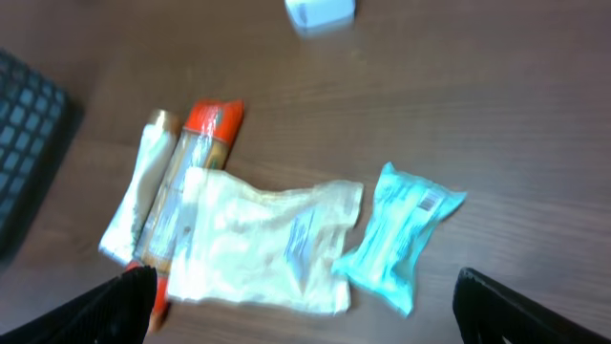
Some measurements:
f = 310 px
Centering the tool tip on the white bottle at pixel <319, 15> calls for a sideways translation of 2 centimeters to the right.
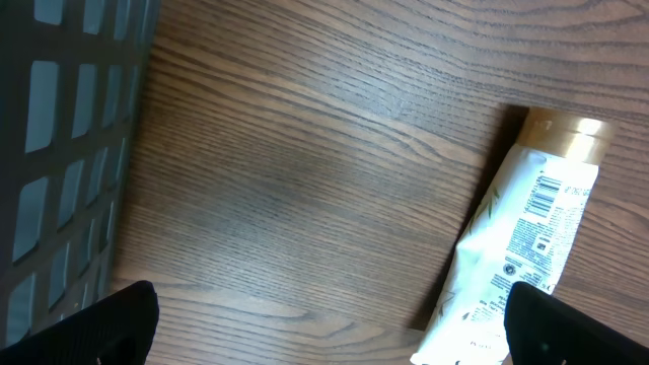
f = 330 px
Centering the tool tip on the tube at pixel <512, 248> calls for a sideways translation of 14 centimeters to the right.
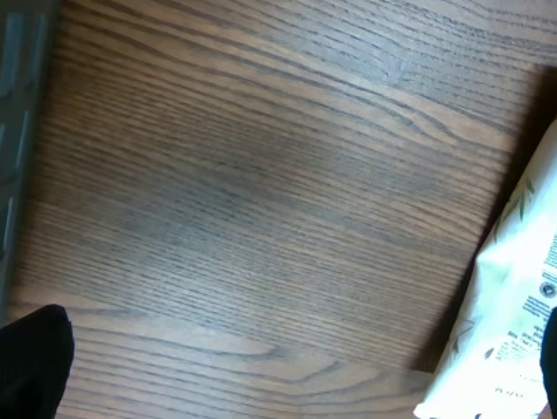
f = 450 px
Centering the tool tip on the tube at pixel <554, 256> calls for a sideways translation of 14 centimeters to the right.
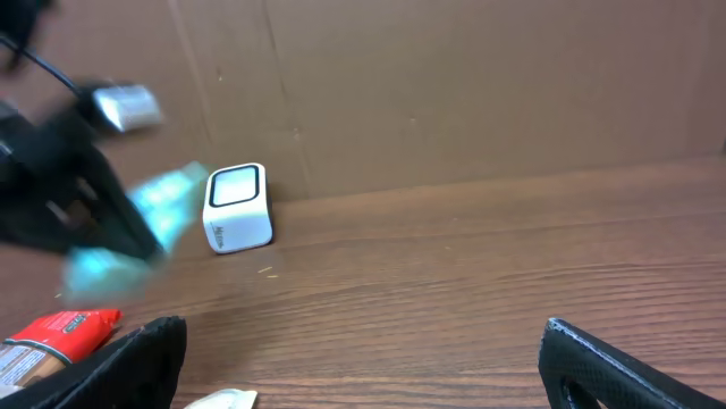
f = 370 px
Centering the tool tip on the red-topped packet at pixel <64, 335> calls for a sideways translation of 29 centimeters to the left.
